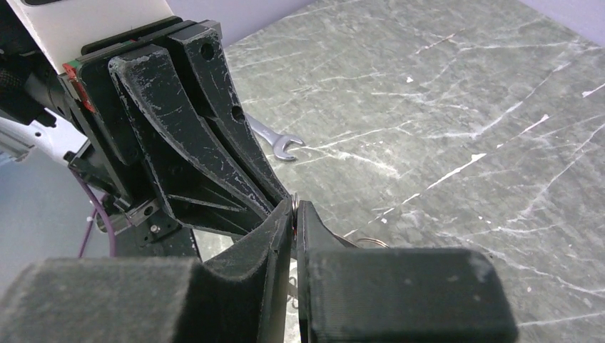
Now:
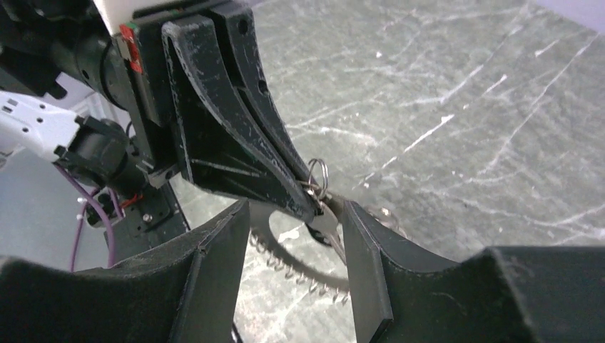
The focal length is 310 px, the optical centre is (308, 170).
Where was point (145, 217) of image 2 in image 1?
[153, 228]
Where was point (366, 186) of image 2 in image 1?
[383, 221]
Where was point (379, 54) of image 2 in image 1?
[409, 79]
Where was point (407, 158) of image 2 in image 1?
[431, 196]
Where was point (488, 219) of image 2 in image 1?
[515, 275]
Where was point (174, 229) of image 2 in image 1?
[180, 243]
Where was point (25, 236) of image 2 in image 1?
[36, 231]
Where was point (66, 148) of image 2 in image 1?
[77, 154]
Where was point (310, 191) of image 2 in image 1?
moved
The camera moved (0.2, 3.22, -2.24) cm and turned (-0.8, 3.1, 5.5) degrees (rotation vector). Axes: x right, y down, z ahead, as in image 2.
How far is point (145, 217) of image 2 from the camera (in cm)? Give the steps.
In image 1: (153, 228)
Lens distortion: small
With the camera's turn undone = (153, 228) rotated by (0.8, -3.1, -5.5) degrees = (138, 241)
Disparity in y = 241 - 217 = 24 px
Pixels from centre = 241 - 170 = 71 px
Depth = (focal length * move down - pixels from centre * move ahead) / disparity = (310 * 3.22 - 71 * (-2.24)) / 24 = (998.2 - (-159.04)) / 24 = 1157.24 / 24 = 48.2 cm
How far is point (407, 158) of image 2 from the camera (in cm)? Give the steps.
In image 1: (431, 196)
Lens distortion: small
With the camera's turn undone = (431, 196) rotated by (0.8, -3.1, -5.5) degrees = (414, 180)
Disparity in y = 180 - 158 = 22 px
Pixels from centre = 180 - 170 = 10 px
Depth = (focal length * move down - pixels from centre * move ahead) / disparity = (310 * 3.22 - 10 * (-2.24)) / 22 = (998.2 - (-22.4)) / 22 = 1020.6 / 22 = 46.4 cm
